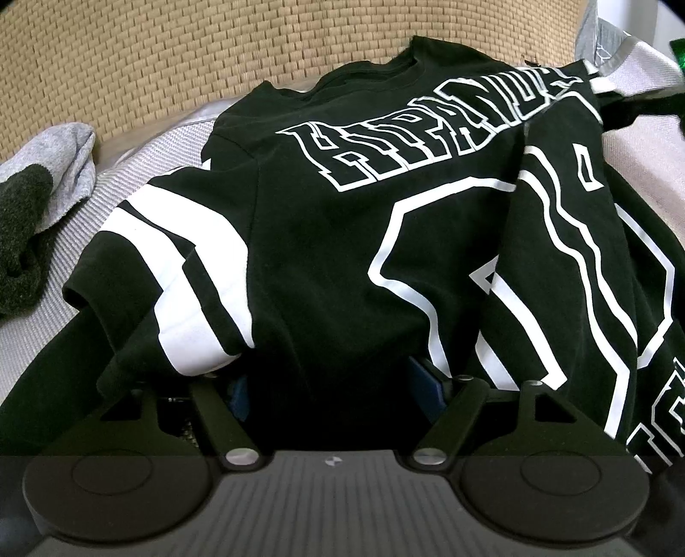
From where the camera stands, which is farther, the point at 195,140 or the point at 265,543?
the point at 195,140

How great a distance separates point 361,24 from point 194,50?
7.90 inches

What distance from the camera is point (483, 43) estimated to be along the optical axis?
0.328m

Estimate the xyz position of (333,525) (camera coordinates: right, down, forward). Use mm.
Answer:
(-4, 37, 40)

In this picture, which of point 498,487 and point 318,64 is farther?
point 318,64

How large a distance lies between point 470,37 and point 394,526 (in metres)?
0.511

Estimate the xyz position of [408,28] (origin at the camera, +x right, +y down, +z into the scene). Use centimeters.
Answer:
(6.5, -33.9, 30.0)

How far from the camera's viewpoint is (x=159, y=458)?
0.050 m

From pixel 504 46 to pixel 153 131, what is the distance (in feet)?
1.647

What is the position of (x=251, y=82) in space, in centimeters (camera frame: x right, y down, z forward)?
(-12.3, -24.5, 29.5)

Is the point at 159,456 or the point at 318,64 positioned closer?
the point at 159,456

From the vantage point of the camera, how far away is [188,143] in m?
0.262

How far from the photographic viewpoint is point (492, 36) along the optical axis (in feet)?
1.058

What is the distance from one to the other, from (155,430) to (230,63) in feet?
1.238

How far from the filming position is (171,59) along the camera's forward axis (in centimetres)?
24.0

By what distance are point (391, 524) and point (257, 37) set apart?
41.2 cm

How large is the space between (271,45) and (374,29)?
129 millimetres

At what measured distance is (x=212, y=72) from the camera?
272 mm

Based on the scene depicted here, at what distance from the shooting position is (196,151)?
0.254 m

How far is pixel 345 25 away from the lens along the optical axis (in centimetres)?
28.1

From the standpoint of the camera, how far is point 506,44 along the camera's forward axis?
1.093 feet
